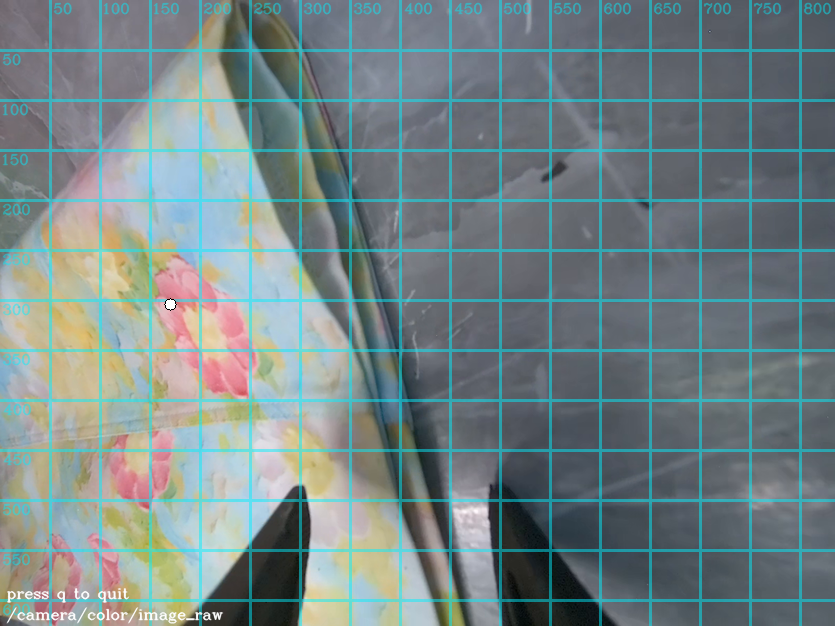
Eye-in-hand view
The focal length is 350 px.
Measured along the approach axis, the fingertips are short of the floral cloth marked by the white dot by 2.2 inches.
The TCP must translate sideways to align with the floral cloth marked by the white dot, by 3.5 inches left.
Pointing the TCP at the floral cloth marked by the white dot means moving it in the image up.
